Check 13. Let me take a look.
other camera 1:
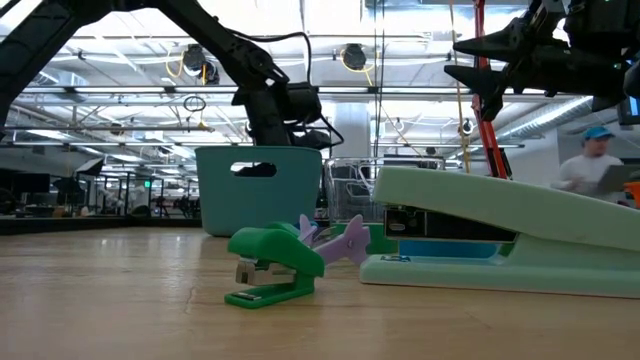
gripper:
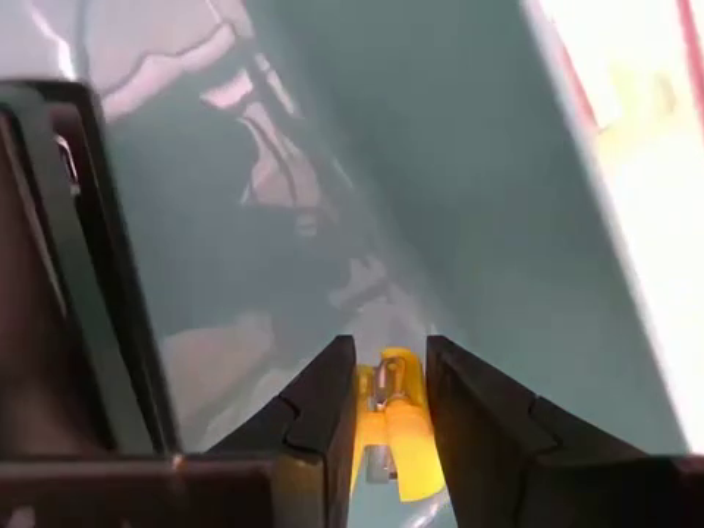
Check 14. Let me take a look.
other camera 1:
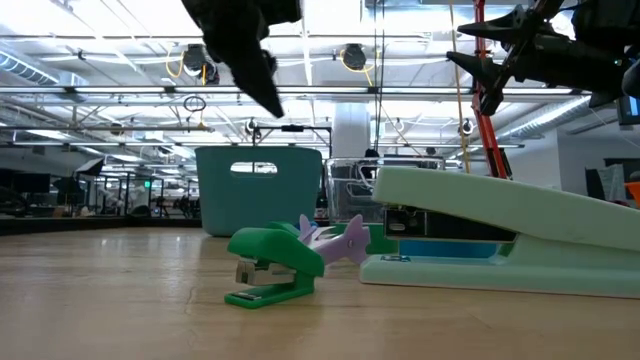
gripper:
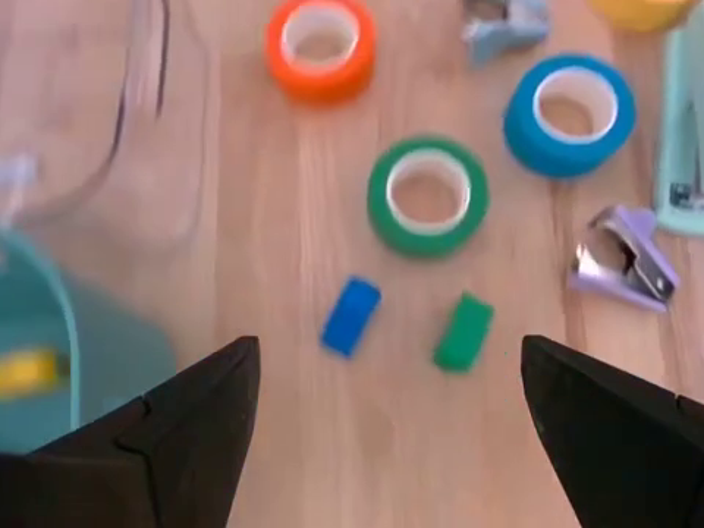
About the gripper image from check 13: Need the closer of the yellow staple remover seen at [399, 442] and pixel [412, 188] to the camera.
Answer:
the yellow staple remover seen at [399, 442]
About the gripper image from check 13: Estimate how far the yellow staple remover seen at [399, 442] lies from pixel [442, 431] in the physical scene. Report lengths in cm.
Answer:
about 1.0 cm
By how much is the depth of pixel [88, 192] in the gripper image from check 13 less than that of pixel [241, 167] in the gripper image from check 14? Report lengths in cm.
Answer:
17.0 cm
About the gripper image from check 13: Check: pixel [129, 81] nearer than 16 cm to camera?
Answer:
yes
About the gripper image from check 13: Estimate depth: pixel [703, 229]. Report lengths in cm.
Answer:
about 19.2 cm
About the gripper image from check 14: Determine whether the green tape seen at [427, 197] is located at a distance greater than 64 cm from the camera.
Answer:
no
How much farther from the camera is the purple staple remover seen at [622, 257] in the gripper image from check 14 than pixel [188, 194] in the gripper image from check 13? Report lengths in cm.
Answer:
11.8 cm
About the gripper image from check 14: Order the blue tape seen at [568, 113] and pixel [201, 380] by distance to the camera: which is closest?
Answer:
pixel [201, 380]
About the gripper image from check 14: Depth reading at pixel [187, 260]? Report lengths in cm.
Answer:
about 26.2 cm
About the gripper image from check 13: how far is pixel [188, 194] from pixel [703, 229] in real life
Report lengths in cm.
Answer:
about 19.7 cm
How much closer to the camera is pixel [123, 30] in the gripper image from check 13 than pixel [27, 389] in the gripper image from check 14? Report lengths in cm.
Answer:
13.5 cm
